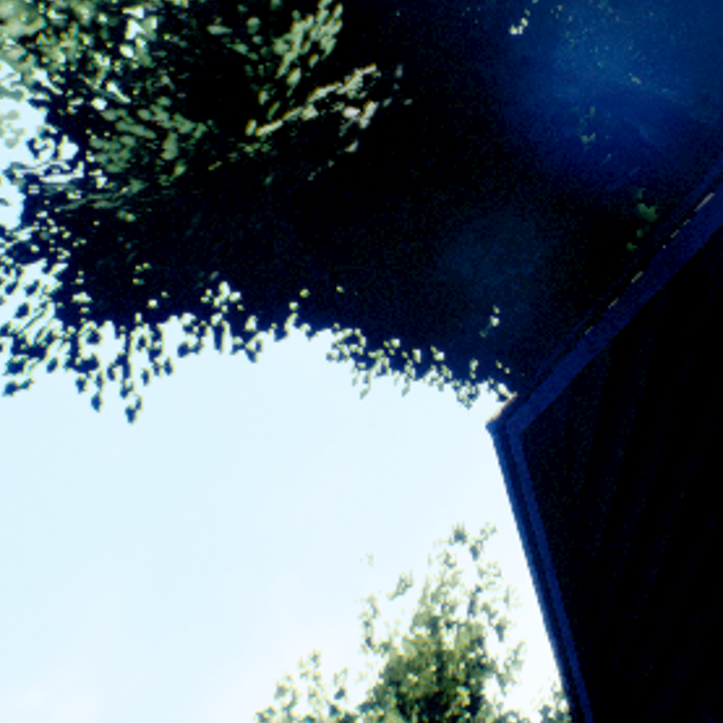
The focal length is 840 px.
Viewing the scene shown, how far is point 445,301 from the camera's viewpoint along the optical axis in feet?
77.9

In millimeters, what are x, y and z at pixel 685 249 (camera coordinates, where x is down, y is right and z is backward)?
(-531, 1567, -3813)

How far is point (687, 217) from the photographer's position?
3.57m

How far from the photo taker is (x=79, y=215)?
17404 mm

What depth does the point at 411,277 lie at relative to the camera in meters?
20.7

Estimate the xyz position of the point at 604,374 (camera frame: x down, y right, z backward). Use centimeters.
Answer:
(9, 173, -584)

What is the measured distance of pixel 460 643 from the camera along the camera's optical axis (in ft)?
139

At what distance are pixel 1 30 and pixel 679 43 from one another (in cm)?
1580

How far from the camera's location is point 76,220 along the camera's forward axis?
17.1 m

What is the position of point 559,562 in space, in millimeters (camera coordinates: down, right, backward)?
(1591, 1668, -7080)

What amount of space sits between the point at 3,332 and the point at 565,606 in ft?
45.2

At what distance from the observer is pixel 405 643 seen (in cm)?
3939

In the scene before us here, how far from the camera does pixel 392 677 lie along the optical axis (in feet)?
133

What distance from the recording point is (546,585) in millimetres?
7302

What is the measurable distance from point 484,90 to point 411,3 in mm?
2525
